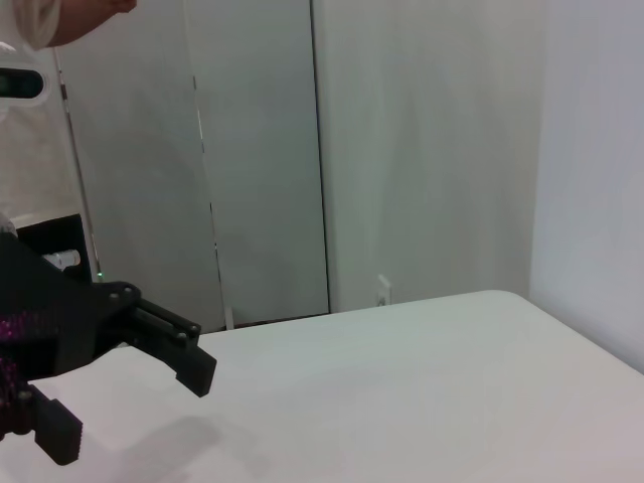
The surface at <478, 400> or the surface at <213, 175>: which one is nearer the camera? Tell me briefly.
Closer: the surface at <478, 400>
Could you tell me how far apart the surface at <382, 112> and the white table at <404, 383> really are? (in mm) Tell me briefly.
793 mm or so.
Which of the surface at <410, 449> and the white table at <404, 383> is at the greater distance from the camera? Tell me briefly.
It would be the white table at <404, 383>.
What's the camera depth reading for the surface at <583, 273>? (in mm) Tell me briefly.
The camera is 620 mm from the surface at <583, 273>.
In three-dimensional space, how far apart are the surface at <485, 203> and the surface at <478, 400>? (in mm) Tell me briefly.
Roughly 453 mm.
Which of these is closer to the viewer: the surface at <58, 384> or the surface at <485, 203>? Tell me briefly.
The surface at <58, 384>, I think.
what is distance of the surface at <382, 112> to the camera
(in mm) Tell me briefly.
The depth is 1236 mm.
